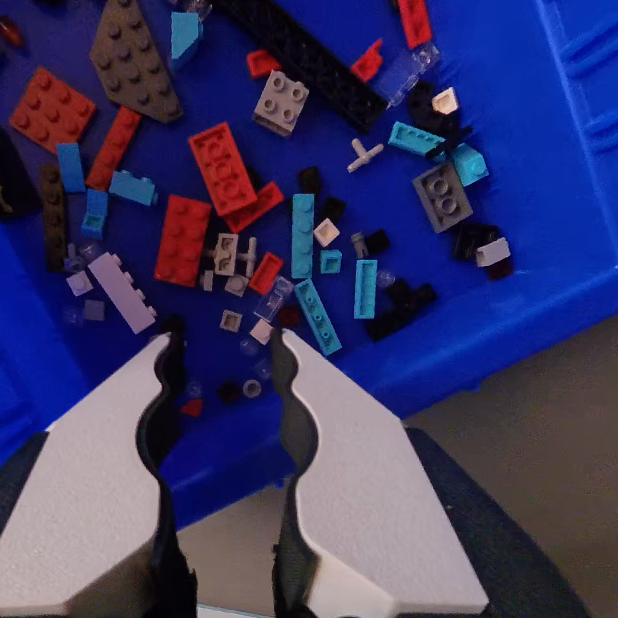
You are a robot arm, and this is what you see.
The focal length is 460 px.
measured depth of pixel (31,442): 80 mm
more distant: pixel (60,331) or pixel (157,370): pixel (60,331)
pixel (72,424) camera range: 86 mm
